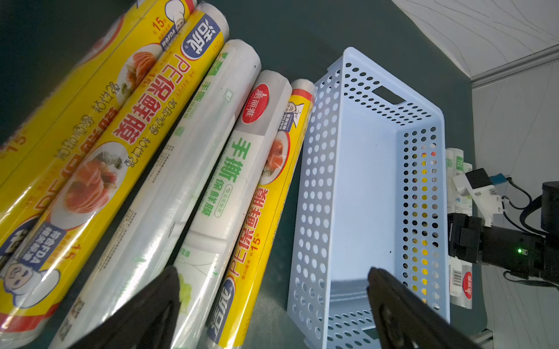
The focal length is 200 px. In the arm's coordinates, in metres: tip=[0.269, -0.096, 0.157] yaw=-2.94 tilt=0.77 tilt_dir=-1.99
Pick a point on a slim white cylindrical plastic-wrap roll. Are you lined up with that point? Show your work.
Slim white cylindrical plastic-wrap roll: pixel (132, 261)
Where the gripper would land if lowered vertically: (222, 239)
Error right in the picture ≈ -0.069 m
Error up in the picture ≈ -0.009 m
Picture right, in the arm's axes = (cos(yaw), sin(yaw)) = (cos(-2.94), sin(-2.94)) = (-0.980, -0.200)
Picture up, in the arm's axes = (-sin(yaw), cos(yaw)) = (0.200, -0.980)
Move = error right × picture right + error up × picture up = -0.069 × (-0.980, -0.200) + (-0.009) × (0.200, -0.980) = (0.066, 0.023) m
Goal = tip + move = (0.269, -0.096) + (0.066, 0.023) = (0.335, -0.073) m
Distance to move = √(0.066² + 0.023²) = 0.070 m
Lined up (within 0.02 m)? 0.070 ≥ 0.02, so no
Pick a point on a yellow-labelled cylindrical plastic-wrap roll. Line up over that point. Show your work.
Yellow-labelled cylindrical plastic-wrap roll: pixel (140, 136)
Where the gripper would land if lowered vertically: (222, 239)
Error right in the picture ≈ -0.071 m
Error up in the picture ≈ 0.086 m
Picture right, in the arm's axes = (cos(yaw), sin(yaw)) = (cos(-2.94), sin(-2.94)) = (-0.980, -0.200)
Picture up, in the arm's axes = (-sin(yaw), cos(yaw)) = (0.200, -0.980)
Move = error right × picture right + error up × picture up = -0.071 × (-0.980, -0.200) + 0.086 × (0.200, -0.980) = (0.087, -0.070) m
Goal = tip + move = (0.269, -0.096) + (0.087, -0.070) = (0.356, -0.166) m
Distance to move = √(0.087² + (-0.070)²) = 0.112 m
Lined up before the move (within 0.02 m)? 0.112 ≥ 0.02, so no
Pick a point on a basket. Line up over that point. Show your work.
Basket: pixel (371, 205)
Where the gripper would land if lowered vertically: (222, 239)
Error right in the picture ≈ 0.281 m
Error up in the picture ≈ 0.021 m
Picture right, in the arm's axes = (cos(yaw), sin(yaw)) = (cos(-2.94), sin(-2.94)) = (-0.980, -0.200)
Picture up, in the arm's axes = (-sin(yaw), cos(yaw)) = (0.200, -0.980)
Move = error right × picture right + error up × picture up = 0.281 × (-0.980, -0.200) + 0.021 × (0.200, -0.980) = (-0.271, -0.077) m
Goal = tip + move = (0.269, -0.096) + (-0.271, -0.077) = (-0.002, -0.173) m
Distance to move = √((-0.271)² + (-0.077)²) = 0.282 m
Lined up before the move (within 0.02 m)? 0.282 ≥ 0.02, so no
